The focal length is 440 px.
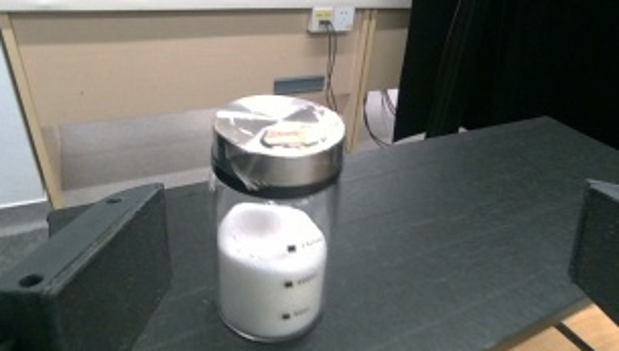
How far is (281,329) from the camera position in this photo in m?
0.223

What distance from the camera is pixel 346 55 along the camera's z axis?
79.29 inches

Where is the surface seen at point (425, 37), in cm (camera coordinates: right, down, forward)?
(44.0, -52.3, 165.5)

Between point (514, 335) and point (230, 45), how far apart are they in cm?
167.8

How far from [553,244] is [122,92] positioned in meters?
1.636

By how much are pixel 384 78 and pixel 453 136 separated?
1.774m

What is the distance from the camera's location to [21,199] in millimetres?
1656

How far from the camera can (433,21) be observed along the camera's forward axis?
63.82 inches

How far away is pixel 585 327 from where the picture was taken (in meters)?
0.584

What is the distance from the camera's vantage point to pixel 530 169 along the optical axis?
410 millimetres

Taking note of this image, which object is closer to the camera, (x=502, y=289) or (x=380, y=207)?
(x=502, y=289)

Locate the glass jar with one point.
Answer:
(277, 234)

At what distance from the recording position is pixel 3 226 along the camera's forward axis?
1.622 metres

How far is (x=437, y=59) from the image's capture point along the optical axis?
171.6cm

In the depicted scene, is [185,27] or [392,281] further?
[185,27]

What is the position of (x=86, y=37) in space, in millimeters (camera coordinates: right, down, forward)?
(-753, -467, 1505)

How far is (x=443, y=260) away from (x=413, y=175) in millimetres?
110

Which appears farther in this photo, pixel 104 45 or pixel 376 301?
pixel 104 45
